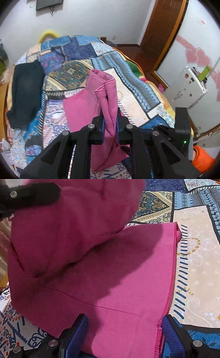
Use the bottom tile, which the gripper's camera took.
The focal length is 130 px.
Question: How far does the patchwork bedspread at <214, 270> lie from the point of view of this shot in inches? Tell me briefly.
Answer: Roughly 5.4 inches from the viewpoint.

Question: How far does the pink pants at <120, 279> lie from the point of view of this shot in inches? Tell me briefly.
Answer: Roughly 6.2 inches from the viewpoint.

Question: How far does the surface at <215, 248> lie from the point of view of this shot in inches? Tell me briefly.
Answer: Roughly 6.0 inches from the viewpoint.

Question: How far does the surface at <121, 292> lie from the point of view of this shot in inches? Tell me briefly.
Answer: Roughly 5.6 inches from the viewpoint.

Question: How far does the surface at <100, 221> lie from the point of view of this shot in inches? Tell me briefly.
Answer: Roughly 5.3 inches from the viewpoint.

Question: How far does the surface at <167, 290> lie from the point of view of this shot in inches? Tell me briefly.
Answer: Roughly 5.4 inches from the viewpoint.

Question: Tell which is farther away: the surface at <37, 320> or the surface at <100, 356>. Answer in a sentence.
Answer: That's the surface at <37, 320>.

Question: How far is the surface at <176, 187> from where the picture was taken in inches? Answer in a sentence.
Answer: That's 15.5 inches.

